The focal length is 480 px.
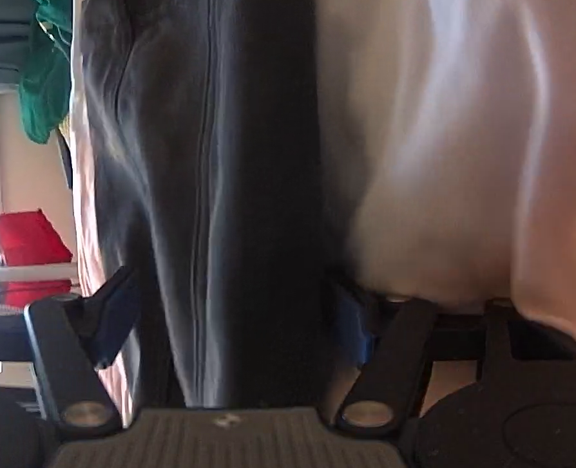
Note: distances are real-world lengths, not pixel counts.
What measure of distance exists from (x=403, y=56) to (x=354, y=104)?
0.77 inches

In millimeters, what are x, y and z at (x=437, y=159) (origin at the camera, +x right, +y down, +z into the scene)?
(35, -16, 107)

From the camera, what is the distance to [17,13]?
4.117 feet

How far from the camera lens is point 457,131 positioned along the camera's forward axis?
102 mm

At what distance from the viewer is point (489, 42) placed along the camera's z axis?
3.58 inches

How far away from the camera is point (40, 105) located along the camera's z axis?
126.7 cm

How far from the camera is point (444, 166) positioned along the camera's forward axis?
10.6 cm

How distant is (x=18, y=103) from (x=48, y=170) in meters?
0.272

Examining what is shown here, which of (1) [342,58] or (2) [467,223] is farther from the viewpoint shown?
(1) [342,58]

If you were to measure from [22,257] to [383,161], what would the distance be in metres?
1.379

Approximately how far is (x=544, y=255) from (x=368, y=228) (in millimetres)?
48

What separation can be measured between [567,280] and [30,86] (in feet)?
4.943

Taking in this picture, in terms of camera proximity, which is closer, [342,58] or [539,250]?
[539,250]

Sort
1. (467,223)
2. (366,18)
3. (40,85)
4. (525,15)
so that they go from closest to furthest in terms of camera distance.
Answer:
1. (525,15)
2. (467,223)
3. (366,18)
4. (40,85)

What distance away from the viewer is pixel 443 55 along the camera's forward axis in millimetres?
103

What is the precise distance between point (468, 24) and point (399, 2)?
28mm

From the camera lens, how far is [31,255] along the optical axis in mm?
1257

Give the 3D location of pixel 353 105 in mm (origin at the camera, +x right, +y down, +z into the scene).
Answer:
(18, -35, 128)

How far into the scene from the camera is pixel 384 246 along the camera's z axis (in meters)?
0.122

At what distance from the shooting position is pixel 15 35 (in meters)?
1.278

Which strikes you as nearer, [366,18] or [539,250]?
[539,250]

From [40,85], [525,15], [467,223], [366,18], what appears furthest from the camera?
[40,85]

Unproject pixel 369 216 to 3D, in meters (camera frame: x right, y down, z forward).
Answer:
(0.021, -0.004, 0.125)
